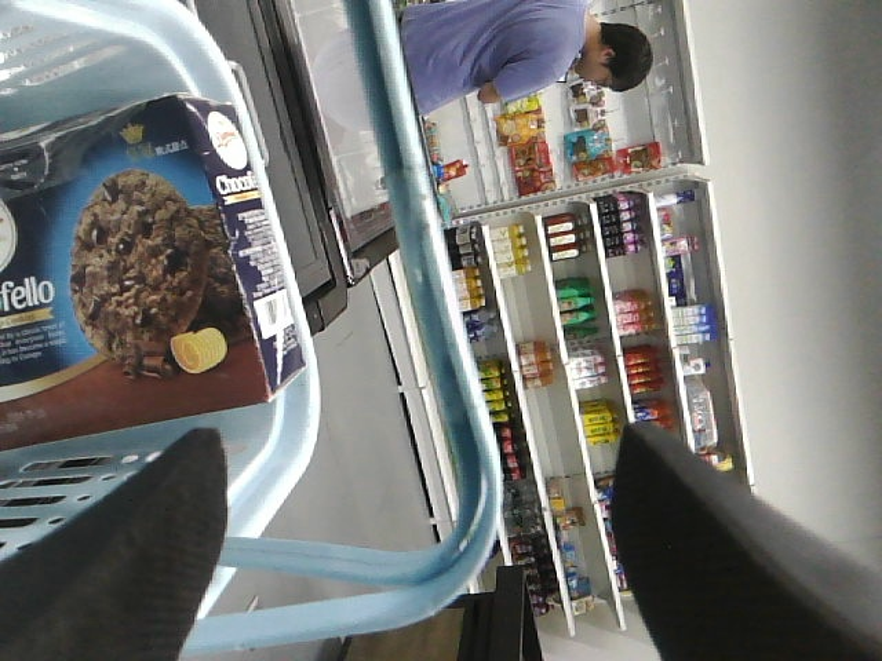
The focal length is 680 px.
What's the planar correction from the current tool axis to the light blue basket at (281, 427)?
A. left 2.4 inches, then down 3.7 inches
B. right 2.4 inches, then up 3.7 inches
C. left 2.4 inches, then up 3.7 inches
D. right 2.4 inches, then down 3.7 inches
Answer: A. left 2.4 inches, then down 3.7 inches
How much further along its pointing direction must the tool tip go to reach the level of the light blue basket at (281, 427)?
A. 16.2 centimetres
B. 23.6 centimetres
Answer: A. 16.2 centimetres
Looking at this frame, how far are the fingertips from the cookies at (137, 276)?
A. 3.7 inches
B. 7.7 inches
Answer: B. 7.7 inches
